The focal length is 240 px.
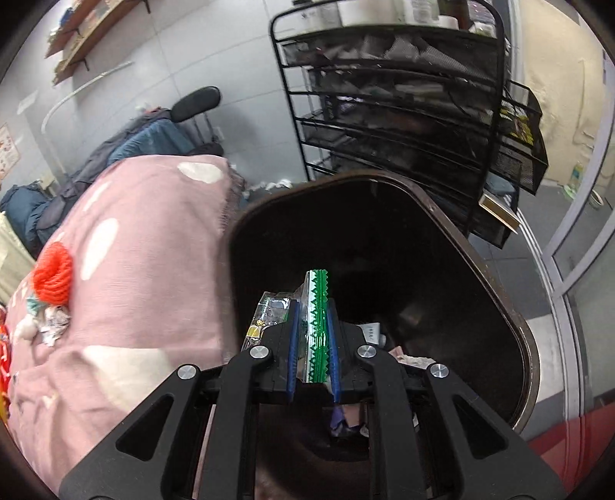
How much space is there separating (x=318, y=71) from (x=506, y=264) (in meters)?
1.01

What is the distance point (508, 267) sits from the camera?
0.75 meters

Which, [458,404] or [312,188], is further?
[312,188]

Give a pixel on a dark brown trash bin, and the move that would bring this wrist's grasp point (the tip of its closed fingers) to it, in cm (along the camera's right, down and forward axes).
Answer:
(479,265), offset (13.5, -2.3, 2.7)

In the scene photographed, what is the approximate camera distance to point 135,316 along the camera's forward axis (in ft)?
0.41

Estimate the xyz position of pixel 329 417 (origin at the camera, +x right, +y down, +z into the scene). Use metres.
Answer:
(0.027, 0.255, 0.292)

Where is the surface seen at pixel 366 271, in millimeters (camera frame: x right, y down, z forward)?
(85, 36, 363)

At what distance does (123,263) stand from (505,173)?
52.3cm

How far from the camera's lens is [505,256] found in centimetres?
79.1

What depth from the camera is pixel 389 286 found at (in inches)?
13.88

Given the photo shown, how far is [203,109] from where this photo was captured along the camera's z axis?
2.978 feet

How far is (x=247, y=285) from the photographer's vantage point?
22.2 centimetres

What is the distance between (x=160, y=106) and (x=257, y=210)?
1362mm

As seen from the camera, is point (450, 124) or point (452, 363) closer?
point (452, 363)

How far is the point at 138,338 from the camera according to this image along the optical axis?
116mm

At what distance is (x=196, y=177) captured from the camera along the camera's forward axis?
282mm

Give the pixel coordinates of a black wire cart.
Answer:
(389,95)

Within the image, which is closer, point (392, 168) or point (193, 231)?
point (193, 231)

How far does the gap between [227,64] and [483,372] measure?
1330 millimetres
